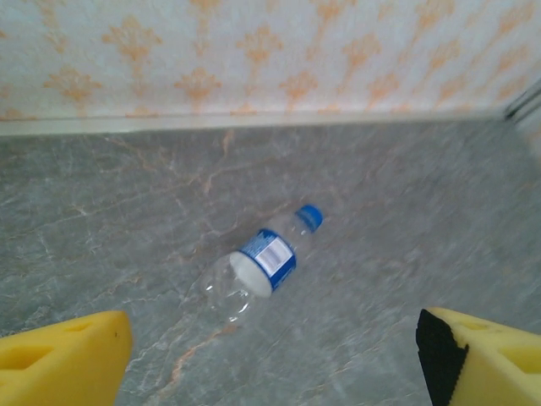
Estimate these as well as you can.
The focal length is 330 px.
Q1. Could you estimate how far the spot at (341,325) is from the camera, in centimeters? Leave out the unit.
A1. 36.6

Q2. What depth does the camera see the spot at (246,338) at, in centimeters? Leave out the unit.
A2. 33.6

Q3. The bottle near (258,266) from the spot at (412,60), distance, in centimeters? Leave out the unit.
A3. 38.7

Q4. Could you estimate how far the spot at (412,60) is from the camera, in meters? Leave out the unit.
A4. 0.482

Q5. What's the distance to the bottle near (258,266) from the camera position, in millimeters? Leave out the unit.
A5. 312

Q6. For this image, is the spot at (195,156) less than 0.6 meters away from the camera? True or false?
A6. true

